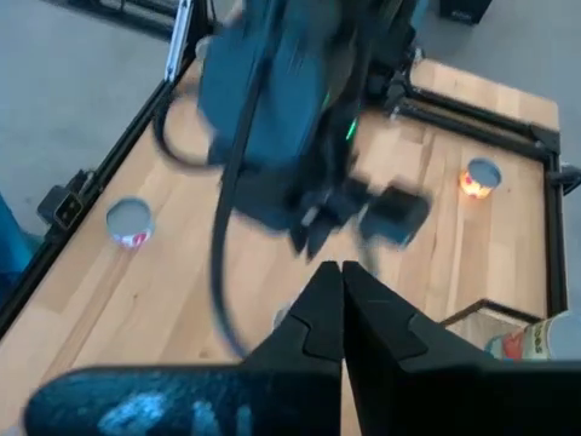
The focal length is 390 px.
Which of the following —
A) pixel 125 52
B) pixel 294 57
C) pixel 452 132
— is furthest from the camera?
pixel 125 52

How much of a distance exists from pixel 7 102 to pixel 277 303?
1.734m

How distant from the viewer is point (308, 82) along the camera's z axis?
0.172 metres

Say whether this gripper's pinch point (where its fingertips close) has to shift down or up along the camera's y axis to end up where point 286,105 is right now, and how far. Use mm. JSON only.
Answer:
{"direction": "up", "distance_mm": 69}

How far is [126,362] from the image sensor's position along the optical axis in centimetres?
49.7

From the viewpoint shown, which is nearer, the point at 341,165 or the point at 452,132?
the point at 341,165

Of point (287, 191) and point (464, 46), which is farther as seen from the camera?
point (464, 46)

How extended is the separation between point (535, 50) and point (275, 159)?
2.953 meters

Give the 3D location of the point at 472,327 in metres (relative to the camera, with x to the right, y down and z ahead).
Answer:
(0.198, 0.119, 0.422)

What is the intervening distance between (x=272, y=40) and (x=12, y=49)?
2.207 meters

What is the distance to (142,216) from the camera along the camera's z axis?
565mm

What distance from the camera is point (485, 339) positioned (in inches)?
16.43

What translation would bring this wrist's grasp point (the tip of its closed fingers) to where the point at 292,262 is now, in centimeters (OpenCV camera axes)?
(-1.0, 4.8, 48.2)

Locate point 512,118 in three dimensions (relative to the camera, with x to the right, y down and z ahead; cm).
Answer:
(45.7, -20.6, 79.2)

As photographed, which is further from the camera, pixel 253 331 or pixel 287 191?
pixel 253 331

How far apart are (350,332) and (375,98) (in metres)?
0.734

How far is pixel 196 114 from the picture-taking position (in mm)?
706

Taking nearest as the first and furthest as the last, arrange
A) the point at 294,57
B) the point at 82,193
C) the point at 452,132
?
the point at 294,57 < the point at 82,193 < the point at 452,132

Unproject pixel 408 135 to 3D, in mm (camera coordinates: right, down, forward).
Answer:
(227, -159, 748)

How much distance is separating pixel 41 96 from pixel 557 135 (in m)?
1.908

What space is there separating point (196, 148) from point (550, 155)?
2.199ft

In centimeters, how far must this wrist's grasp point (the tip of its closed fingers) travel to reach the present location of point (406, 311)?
3.6

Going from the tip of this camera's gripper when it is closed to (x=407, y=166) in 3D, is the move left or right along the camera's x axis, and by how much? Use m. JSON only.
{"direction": "right", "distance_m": 0.201}

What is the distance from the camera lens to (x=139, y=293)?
1.772 ft

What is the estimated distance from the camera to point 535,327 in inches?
13.49

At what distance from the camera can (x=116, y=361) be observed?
0.496 m

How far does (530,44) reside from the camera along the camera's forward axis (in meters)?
2.483
